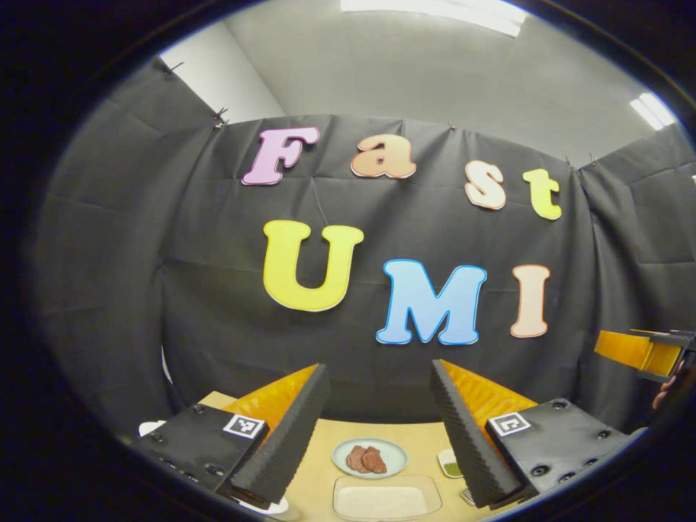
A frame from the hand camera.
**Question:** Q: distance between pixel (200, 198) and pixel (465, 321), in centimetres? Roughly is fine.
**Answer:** ~123 cm

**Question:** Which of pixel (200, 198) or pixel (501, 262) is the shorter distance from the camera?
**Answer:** pixel (501, 262)

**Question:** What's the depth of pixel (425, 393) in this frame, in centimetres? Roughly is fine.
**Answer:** ~67 cm

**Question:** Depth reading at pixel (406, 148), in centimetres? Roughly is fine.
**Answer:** ~84 cm

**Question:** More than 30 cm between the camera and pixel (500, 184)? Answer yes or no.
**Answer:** yes

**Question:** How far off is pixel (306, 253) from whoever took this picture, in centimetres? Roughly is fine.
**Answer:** ~82 cm

